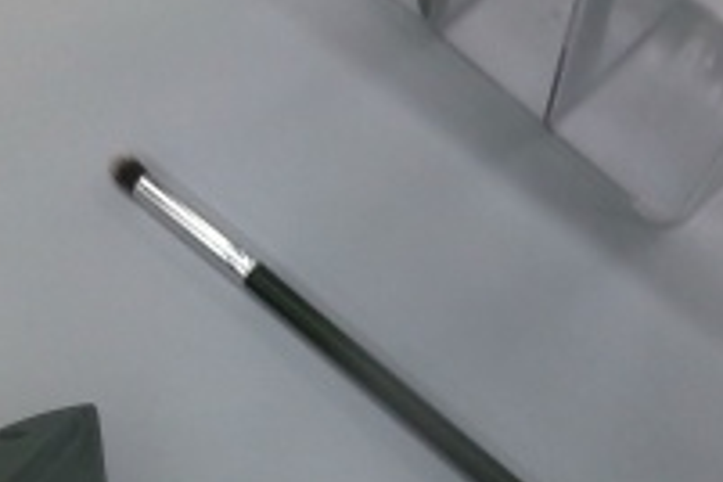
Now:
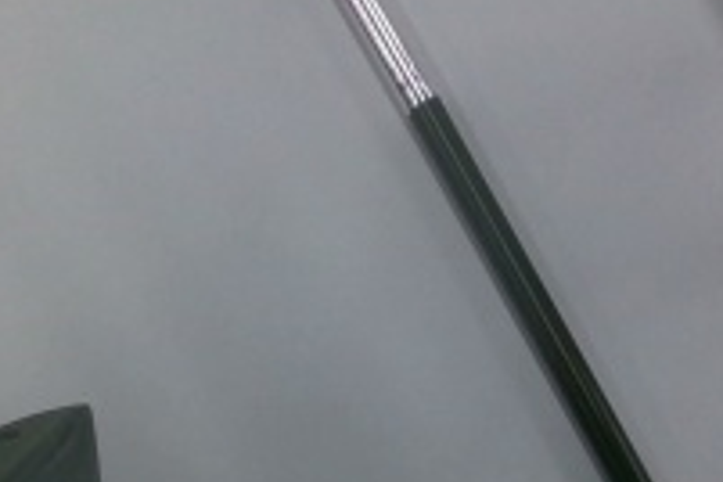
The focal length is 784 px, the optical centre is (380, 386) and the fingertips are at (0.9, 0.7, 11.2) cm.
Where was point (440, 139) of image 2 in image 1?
[277, 296]
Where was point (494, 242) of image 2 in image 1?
[338, 351]
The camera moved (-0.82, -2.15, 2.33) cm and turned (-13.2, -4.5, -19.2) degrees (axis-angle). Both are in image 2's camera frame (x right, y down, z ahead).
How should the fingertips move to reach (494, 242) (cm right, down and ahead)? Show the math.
Match in image 1: (338, 351)
Lens distortion: small
Without the rotation = (338, 351) rotated by (13.2, 4.5, 19.2) degrees = (444, 166)
Parallax in y = 166 - 242 = -76 px
Pixels from centre = 166 - 386 = -220 px
Depth = (focal length * move down - pixels from centre * move ahead) / parallax = (784 * (-2.15) - (-220) * 2.33) / (-76) = (-1685.6 - (-512.6)) / (-76) = -1173 / (-76) = 15.4 cm
Right of the camera = (x - centre x) * depth / focal length = (494 - 380) * 15.4 / 784 = 2.2 cm
Down from the camera = (y - centre y) * depth / focal length = (242 - 386) * 15.4 / 784 = -2.8 cm
Offset = (right, down, depth) - fingertips = (2.2, -2.8, 15.4) - (0.9, 0.7, 11.2) = (1.3, -3.5, 4.2) cm
Between the fingers? no
